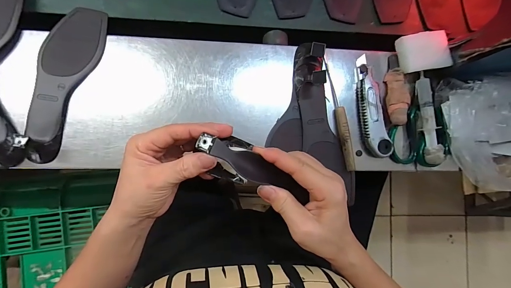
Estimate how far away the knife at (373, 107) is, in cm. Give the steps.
Opposite edges: (358, 57), (383, 158)
True span parallel to the image plane ≈ 16.1 cm
Apparent span = sqrt((383 - 358)^2 + (158 - 57)^2) = 104 px
Focal length ≈ 260 px
Depth = focal length * true span / apparent span = 260 * 16.1 / 104 = 40.2 cm
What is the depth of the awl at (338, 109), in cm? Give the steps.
Opposite edges: (326, 57), (349, 170)
True span parallel to the image plane ≈ 17.9 cm
Apparent span = sqrt((349 - 326)^2 + (170 - 57)^2) = 115 px
Depth = focal length * true span / apparent span = 260 * 17.9 / 115 = 40.5 cm
